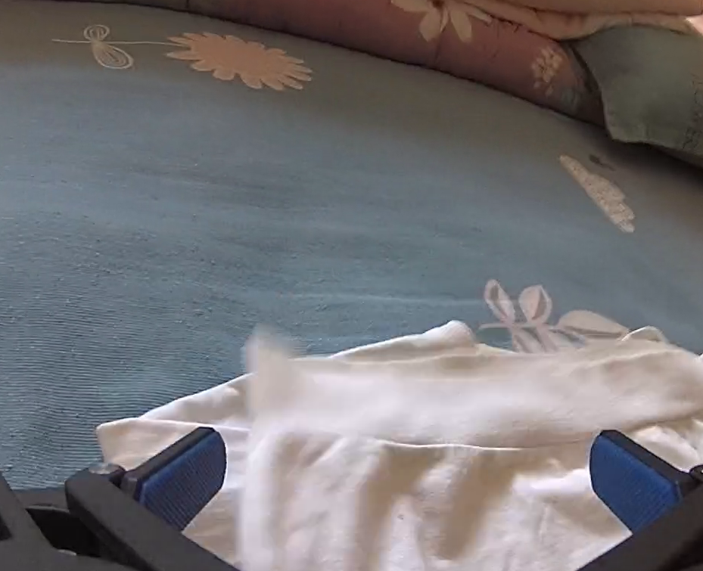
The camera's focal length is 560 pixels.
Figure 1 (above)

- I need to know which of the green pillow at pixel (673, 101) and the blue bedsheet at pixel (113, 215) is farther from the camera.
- The more distant is the green pillow.
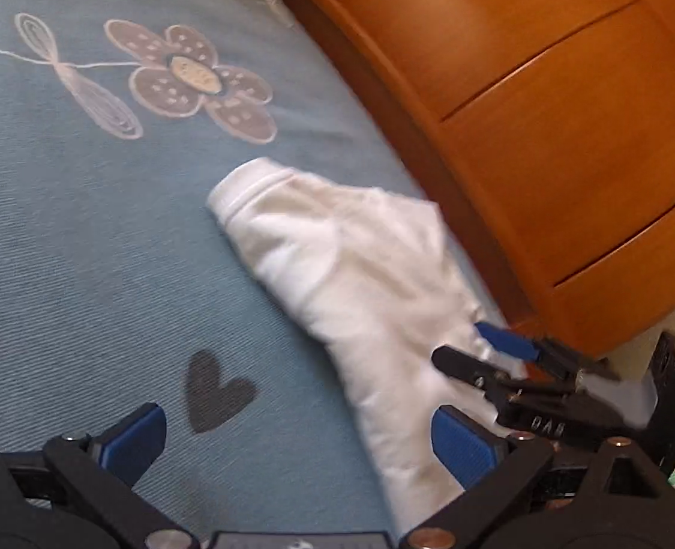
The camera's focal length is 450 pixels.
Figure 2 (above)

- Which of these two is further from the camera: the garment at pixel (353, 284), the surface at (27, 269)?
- My answer is the garment at pixel (353, 284).
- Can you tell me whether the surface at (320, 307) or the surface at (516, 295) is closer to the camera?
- The surface at (320, 307) is closer to the camera.
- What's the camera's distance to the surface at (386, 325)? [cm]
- 25.0 centimetres, roughly.
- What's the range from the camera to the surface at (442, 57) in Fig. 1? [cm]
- The surface at (442, 57) in Fig. 1 sits about 69.6 centimetres away.
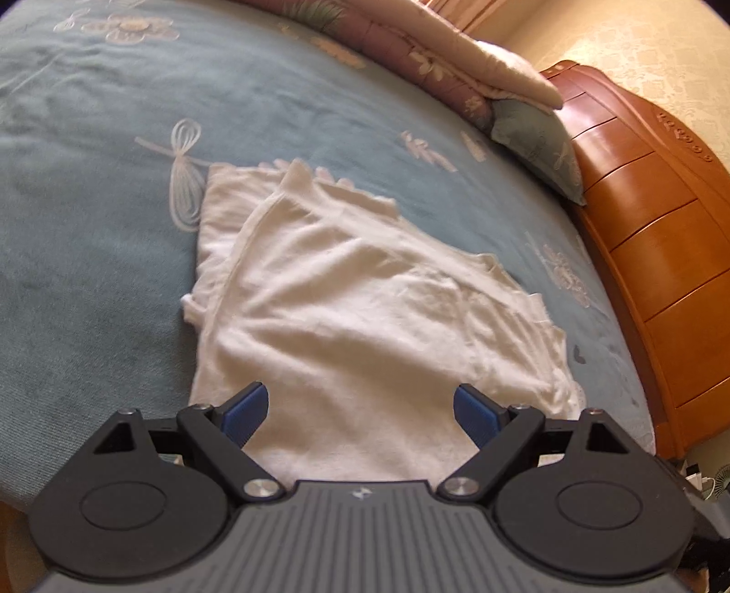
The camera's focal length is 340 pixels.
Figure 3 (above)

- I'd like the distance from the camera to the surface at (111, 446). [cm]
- I'd say 6.8 centimetres.
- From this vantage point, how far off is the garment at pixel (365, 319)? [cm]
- Around 23.3 centimetres.
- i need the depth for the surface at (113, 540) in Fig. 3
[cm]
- 3.5 centimetres, roughly.
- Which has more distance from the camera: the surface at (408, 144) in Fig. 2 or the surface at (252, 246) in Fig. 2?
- the surface at (408, 144) in Fig. 2
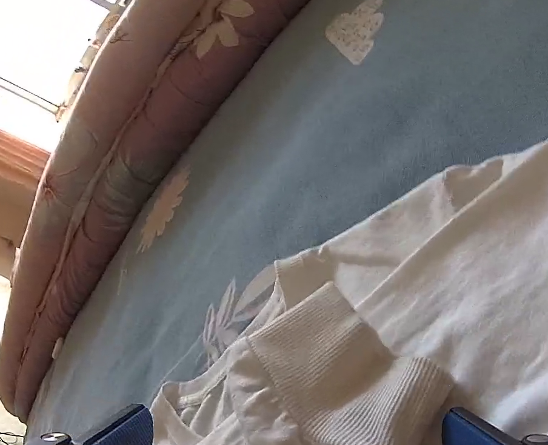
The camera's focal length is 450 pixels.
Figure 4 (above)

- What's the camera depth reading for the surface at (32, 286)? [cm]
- The camera is 97.8 centimetres from the surface at (32, 286).
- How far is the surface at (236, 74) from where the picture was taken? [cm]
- It's 67.7 centimetres away.
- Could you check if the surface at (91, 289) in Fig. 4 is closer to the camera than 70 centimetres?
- No.
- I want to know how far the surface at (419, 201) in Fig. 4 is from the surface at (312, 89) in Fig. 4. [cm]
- That's roughly 23.1 centimetres.
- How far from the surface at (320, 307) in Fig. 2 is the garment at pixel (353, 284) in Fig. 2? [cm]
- Roughly 2.5 centimetres.
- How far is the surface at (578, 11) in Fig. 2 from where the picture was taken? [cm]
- It's roughly 48.3 centimetres from the lens.
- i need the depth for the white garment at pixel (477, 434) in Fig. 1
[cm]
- About 25.0 centimetres.
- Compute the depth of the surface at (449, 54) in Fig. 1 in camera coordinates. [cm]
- Close to 69.4 centimetres.
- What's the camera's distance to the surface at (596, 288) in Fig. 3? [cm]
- 75.4 centimetres, roughly.
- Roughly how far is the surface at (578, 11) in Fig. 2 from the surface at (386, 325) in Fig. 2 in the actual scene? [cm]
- Approximately 56.1 centimetres.
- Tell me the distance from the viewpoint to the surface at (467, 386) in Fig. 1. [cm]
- It's 27.2 centimetres away.
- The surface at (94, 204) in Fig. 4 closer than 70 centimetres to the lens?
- No.
